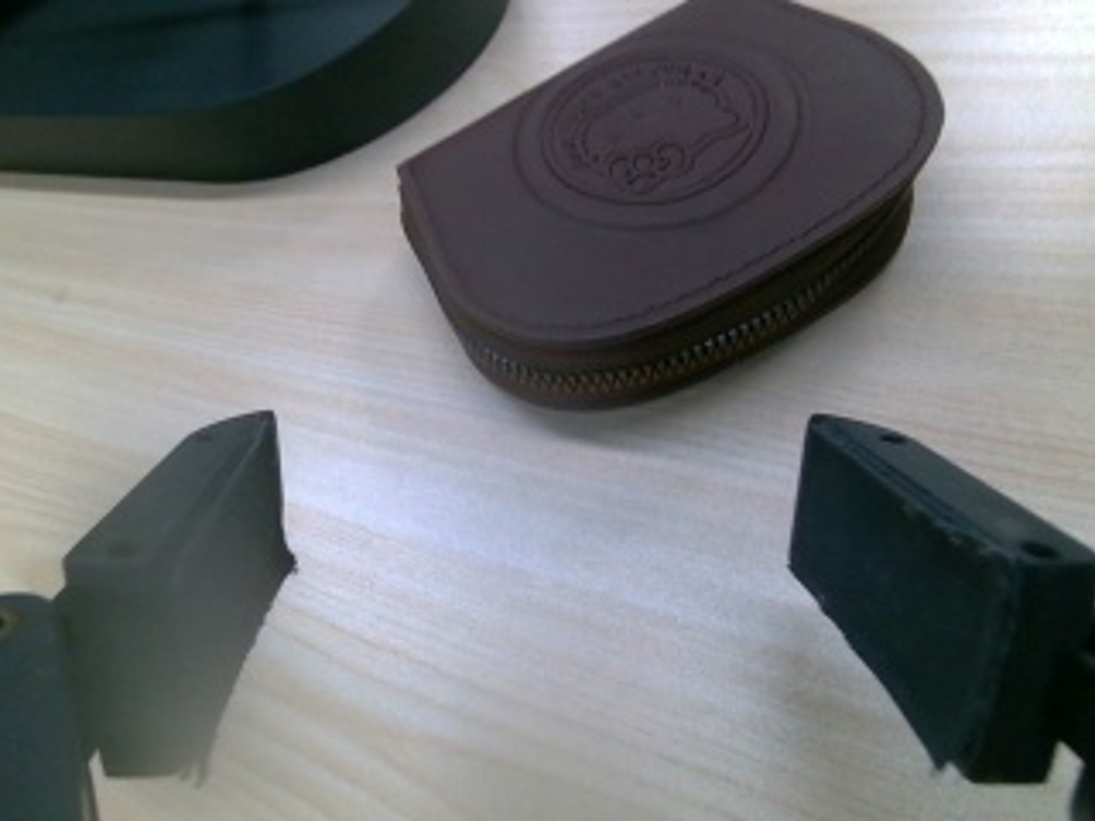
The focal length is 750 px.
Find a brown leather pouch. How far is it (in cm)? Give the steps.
Location: (665, 206)
Edges: (456, 324), (920, 66)
Apparent span = √((920 - 456)² + (324 - 66)²) = 531 px
True span ≈ 10.5 cm
Distance = focal length · true span / apparent span = 750 · 10.5 / 531 = 14.8 cm
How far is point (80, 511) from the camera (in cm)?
19.0
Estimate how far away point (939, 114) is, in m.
0.139
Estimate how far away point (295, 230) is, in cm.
22.0
